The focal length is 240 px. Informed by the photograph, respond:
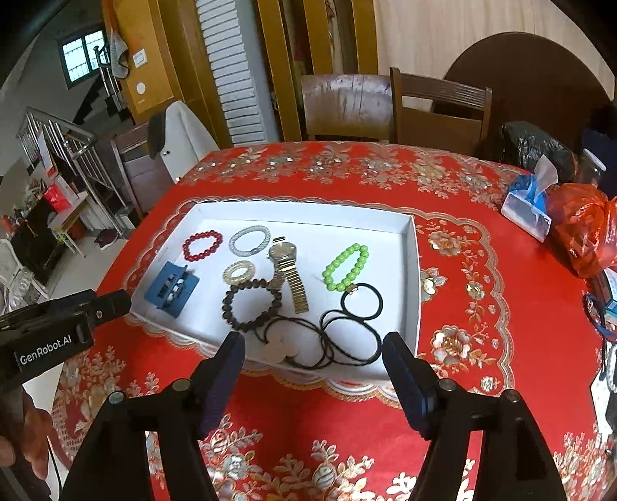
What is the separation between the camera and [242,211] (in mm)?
362

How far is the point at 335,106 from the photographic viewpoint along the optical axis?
2.721ft

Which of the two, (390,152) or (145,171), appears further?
(145,171)

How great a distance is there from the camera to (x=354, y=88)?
0.754 meters

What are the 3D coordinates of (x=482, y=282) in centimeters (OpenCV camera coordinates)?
(22.0, 3.5, 24.8)

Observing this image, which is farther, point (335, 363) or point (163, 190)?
point (163, 190)

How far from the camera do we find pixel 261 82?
3.010 ft

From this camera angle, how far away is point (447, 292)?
9.75 inches

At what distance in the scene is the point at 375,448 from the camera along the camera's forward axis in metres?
0.152

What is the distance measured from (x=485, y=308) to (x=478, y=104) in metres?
0.823

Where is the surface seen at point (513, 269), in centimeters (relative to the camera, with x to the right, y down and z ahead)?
(28.9, 1.8, 25.2)

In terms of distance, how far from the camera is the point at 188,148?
766 mm

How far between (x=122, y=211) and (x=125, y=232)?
19.9 cm

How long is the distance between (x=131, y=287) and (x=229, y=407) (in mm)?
262

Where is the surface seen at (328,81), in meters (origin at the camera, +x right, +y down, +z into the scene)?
(0.076, -0.656, 0.763)

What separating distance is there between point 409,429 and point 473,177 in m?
0.481

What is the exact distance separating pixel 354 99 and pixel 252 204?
2.358ft

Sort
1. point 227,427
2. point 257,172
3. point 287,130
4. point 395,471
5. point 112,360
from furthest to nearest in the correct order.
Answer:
point 287,130
point 257,172
point 112,360
point 227,427
point 395,471

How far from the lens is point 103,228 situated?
75.85 inches

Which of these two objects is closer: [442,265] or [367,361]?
[367,361]

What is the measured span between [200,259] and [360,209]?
0.234 metres

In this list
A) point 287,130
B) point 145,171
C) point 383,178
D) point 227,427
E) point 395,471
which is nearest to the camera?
point 395,471

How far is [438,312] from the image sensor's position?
233 mm
